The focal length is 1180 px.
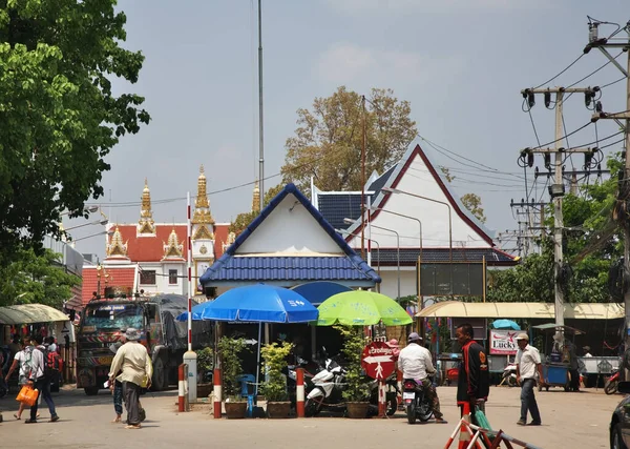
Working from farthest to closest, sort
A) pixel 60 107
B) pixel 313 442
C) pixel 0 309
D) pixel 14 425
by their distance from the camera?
pixel 0 309 → pixel 60 107 → pixel 14 425 → pixel 313 442

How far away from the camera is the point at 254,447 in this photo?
16.4 metres

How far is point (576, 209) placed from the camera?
173ft

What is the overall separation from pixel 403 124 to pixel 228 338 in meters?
47.0

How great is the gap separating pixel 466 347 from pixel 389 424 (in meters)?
5.30

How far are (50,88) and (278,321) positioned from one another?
7.61 meters

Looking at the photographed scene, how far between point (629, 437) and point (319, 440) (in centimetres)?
613

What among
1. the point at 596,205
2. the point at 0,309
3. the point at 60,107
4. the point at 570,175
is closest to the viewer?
the point at 60,107

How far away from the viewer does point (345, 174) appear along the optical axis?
231 ft

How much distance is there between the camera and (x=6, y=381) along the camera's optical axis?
32.5m

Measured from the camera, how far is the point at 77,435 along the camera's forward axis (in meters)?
18.7

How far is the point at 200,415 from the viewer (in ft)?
76.2

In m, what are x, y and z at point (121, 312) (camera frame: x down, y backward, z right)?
(2.60, -34.62, -5.71)

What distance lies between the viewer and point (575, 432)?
19438mm

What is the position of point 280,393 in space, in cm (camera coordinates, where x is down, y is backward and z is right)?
(319, -2217, -64)

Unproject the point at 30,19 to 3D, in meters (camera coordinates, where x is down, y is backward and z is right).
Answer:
(-4.86, -27.92, -6.75)

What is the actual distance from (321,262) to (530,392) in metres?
7.91

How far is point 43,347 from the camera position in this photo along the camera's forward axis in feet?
72.5

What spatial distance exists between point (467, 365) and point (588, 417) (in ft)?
28.4

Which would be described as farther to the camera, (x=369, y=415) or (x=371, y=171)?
(x=371, y=171)

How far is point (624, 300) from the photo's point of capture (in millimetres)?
33344

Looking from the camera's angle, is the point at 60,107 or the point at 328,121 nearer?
the point at 60,107

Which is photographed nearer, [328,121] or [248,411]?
[248,411]
